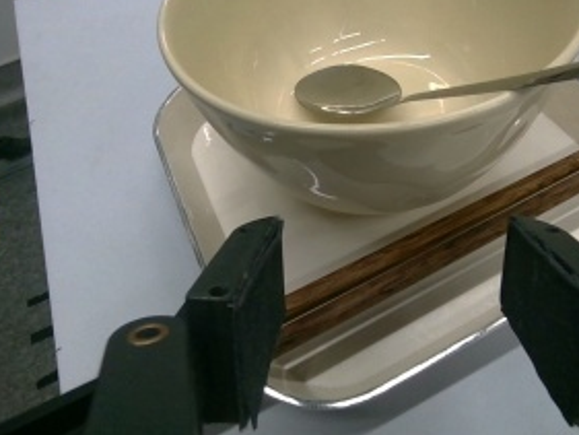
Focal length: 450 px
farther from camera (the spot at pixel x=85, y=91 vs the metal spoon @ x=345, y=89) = spot at pixel x=85, y=91
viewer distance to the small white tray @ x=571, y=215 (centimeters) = 14.2
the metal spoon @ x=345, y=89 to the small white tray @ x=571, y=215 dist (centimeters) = 9.4
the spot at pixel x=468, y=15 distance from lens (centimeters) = 15.9
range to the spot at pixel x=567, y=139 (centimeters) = 15.9
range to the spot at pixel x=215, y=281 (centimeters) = 7.4
